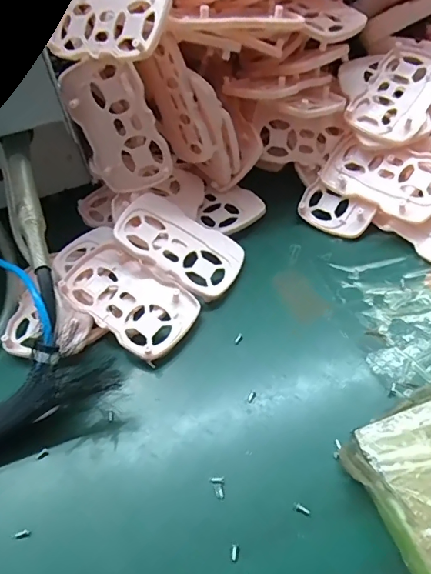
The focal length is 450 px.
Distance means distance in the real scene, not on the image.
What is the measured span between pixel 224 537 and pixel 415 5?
0.396m

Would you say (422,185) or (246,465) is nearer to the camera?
(246,465)

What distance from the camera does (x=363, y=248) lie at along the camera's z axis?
0.332 meters

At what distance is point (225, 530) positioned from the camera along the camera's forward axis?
0.219 m

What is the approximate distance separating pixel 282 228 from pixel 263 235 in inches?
0.70

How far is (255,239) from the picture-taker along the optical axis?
338 mm

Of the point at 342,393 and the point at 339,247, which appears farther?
the point at 339,247

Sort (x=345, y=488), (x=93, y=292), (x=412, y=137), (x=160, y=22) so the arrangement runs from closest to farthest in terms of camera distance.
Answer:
(x=345, y=488)
(x=160, y=22)
(x=93, y=292)
(x=412, y=137)

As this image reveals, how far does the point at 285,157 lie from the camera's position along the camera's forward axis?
1.190 feet

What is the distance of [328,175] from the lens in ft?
1.168

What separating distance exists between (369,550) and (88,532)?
13.4cm

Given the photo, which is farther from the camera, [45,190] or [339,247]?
[45,190]

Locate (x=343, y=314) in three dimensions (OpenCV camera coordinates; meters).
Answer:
(0.083, 0.018, 0.295)

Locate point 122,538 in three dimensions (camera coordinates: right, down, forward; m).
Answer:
(-0.045, 0.123, 0.221)

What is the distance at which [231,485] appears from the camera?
232 mm

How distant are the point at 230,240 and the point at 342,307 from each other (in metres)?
0.092

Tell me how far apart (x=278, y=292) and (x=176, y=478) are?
136 mm

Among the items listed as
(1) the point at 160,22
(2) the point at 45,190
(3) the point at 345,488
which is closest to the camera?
(3) the point at 345,488

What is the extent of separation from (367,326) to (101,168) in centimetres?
21.4

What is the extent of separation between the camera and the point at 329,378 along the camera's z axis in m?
0.267

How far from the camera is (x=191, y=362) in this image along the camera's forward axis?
0.281m

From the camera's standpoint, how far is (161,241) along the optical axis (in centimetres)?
31.4

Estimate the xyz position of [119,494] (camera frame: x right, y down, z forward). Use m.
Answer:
(-0.049, 0.107, 0.234)
